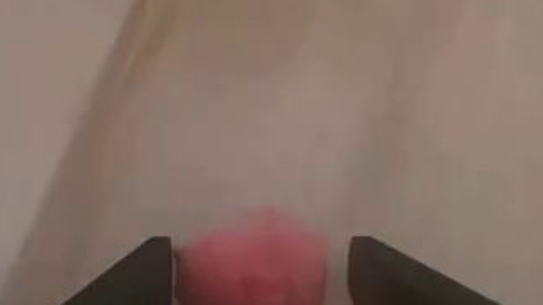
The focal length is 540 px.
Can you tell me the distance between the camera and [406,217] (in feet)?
0.41

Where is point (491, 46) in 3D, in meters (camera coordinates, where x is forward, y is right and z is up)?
(0.143, 0.055, 0.027)

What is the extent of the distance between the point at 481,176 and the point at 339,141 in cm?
3.4

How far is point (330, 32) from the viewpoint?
0.14 metres

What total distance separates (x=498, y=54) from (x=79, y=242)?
11.1 cm

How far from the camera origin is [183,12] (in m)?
0.14

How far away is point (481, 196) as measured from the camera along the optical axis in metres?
0.13

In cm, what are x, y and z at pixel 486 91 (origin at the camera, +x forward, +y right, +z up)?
(13.8, 5.2, 1.5)

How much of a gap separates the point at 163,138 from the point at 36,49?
3.9 cm

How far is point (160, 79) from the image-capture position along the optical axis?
0.13m

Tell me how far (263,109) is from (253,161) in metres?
0.01

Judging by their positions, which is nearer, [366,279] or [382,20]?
[366,279]

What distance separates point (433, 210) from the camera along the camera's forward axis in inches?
4.99

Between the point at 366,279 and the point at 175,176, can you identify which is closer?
the point at 366,279

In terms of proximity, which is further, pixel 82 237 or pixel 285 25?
pixel 285 25

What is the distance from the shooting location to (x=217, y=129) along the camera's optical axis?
127 mm

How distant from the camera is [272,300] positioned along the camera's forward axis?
10.4cm

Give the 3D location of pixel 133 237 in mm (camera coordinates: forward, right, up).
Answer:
(116, -30, -19)

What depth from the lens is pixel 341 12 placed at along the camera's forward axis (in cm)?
14.1

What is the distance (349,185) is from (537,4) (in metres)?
0.07
